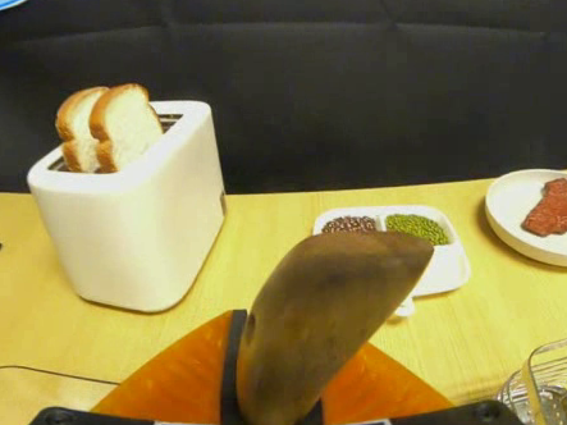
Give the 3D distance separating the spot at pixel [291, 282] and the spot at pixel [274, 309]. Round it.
Close to 1 centimeter.
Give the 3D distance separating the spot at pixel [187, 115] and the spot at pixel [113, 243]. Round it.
Close to 18 centimeters.
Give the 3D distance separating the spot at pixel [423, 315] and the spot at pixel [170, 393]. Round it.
Close to 31 centimeters.
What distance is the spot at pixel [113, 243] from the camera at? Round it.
Looks like 32 centimeters.
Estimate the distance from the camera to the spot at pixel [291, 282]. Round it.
The depth is 8 centimeters.
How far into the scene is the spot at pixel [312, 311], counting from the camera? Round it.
Roughly 8 centimeters from the viewpoint.
